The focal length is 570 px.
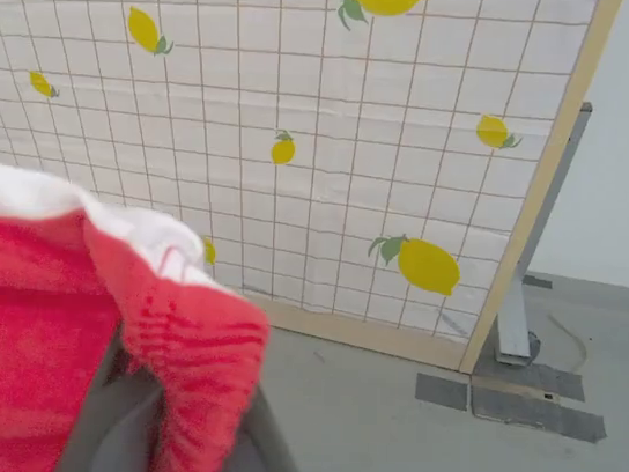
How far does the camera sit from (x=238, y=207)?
0.827 metres

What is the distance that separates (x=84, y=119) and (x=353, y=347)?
0.550 metres

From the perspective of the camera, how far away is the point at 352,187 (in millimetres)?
769

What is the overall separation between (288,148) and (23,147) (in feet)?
1.409

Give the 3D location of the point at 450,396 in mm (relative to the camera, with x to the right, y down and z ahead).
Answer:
(191, 234, 910)

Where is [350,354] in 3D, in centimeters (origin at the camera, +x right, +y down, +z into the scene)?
(5.5, 18.8, 95.5)

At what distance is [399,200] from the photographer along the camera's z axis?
767 mm

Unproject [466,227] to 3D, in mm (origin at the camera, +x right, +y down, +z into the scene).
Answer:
(179, -10, 773)

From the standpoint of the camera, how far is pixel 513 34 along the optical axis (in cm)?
62.4

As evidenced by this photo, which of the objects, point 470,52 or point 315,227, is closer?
point 470,52

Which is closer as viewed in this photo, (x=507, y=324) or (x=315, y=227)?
(x=315, y=227)

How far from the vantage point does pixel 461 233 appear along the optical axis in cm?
77.8

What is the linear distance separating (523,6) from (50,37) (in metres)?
0.543

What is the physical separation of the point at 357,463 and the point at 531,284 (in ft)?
1.421

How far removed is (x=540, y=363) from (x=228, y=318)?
97.0cm

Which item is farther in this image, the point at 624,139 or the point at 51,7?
the point at 624,139

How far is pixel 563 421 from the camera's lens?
0.899 m

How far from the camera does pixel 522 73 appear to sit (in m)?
0.645

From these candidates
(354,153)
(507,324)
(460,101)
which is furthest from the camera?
(507,324)

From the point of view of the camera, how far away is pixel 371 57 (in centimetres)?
65.9

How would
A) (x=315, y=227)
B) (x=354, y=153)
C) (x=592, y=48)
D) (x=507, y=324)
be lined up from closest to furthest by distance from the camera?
(x=592, y=48)
(x=354, y=153)
(x=315, y=227)
(x=507, y=324)

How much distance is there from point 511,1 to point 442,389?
21.48 inches

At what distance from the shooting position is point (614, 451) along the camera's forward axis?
0.873 meters
